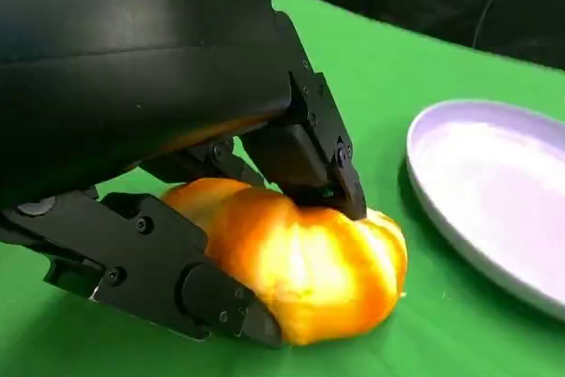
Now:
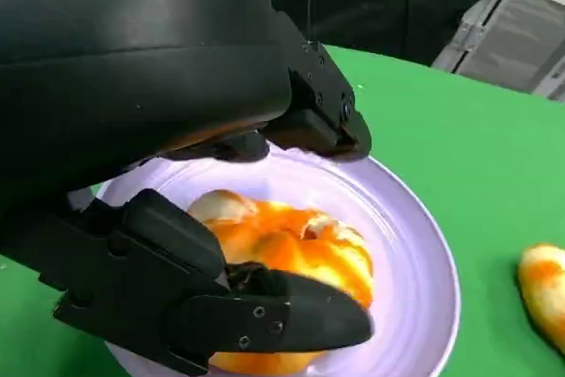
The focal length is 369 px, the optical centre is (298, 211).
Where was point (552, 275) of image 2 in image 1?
out of view
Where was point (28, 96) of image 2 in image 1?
on the gripper
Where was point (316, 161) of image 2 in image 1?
[551, 146]
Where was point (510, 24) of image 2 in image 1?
out of view
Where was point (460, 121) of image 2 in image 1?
out of view
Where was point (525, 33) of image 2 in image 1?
out of view
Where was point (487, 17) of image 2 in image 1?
out of view
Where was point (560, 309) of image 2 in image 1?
out of view
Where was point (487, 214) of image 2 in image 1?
out of view
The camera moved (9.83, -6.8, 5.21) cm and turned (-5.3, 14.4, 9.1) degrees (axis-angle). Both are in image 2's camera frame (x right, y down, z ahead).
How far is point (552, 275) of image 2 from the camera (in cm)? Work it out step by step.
Same point in image 1: out of view, so can't triangulate
Depth ≈ 22.7 cm
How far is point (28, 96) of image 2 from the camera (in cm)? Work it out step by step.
Same point in image 1: it moves with the camera, so can't triangulate
Depth ≈ 5.3 cm
